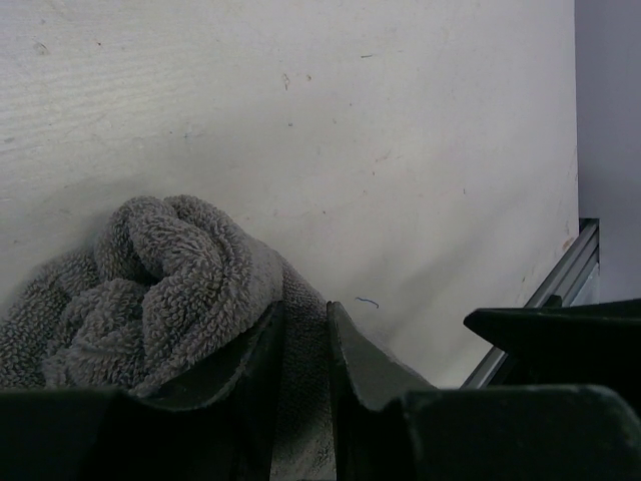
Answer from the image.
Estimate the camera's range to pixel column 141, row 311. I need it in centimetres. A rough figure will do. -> 11 centimetres
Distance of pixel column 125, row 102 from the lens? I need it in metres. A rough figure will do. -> 0.14 metres
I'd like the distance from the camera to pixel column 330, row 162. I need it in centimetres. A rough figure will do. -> 21 centimetres
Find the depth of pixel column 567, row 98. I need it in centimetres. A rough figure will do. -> 47 centimetres
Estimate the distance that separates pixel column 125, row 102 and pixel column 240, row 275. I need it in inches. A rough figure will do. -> 3 inches
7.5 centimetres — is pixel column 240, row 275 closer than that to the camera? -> No
